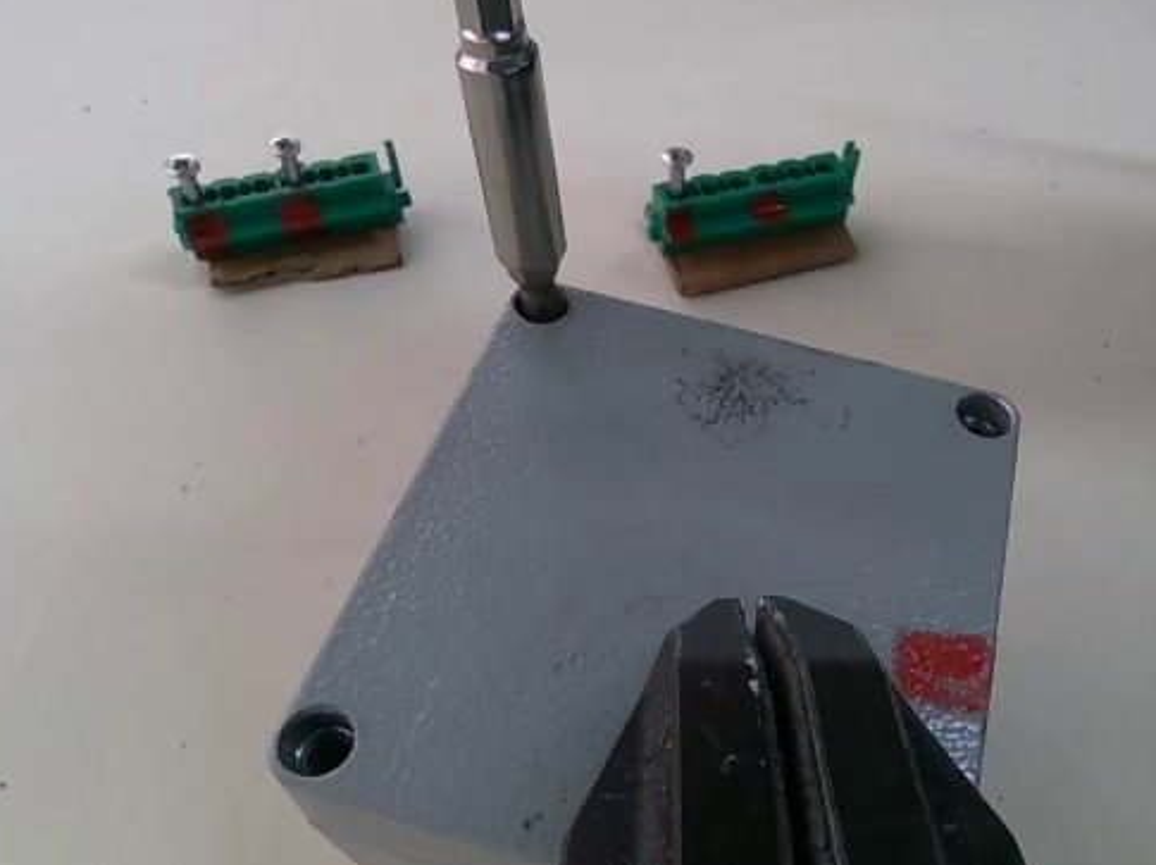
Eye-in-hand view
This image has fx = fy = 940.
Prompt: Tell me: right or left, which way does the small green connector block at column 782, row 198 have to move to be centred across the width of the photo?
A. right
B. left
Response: B

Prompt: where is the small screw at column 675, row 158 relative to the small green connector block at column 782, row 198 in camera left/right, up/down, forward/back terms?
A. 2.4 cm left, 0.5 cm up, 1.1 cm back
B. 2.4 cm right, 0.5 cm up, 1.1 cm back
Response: A

